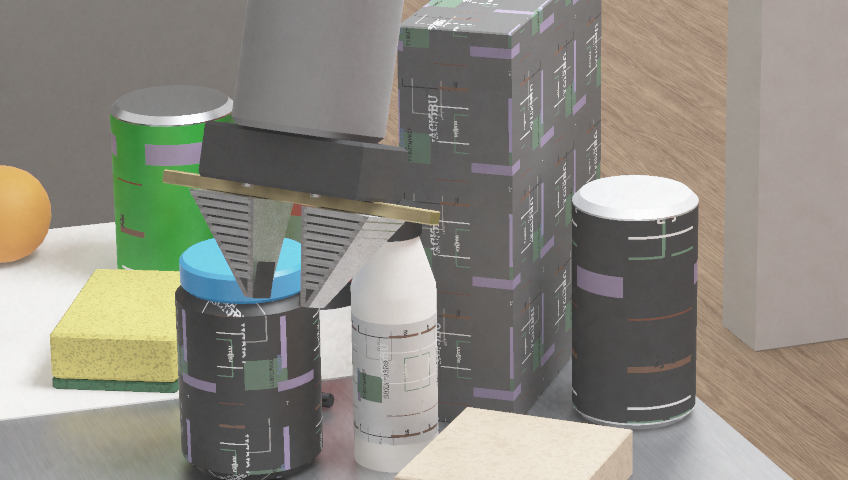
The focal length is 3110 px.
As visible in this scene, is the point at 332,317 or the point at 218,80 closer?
the point at 332,317

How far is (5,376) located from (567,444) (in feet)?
1.138

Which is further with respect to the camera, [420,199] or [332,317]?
[332,317]

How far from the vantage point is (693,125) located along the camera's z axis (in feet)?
16.712

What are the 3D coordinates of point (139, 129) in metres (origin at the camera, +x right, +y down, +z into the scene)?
(-0.165, -0.064, 1.811)

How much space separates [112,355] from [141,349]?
0.017 meters

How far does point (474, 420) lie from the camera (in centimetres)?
158.7

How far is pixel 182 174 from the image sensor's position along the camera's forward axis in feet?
4.531

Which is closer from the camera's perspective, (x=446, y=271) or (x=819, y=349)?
(x=446, y=271)

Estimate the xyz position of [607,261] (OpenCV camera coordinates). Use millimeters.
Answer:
(95, 11, 1608)

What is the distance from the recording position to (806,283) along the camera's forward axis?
13.454 ft

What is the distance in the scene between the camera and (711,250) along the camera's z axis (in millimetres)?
4503

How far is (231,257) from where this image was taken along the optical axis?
1.361 metres

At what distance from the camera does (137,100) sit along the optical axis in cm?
184.0

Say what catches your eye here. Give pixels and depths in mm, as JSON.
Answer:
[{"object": "bottle", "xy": [394, 352], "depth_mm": 1567}, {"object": "sponge", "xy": [119, 334], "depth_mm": 1688}]

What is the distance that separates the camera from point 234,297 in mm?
1546

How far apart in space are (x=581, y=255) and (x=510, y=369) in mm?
71

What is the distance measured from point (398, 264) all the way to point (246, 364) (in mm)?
91
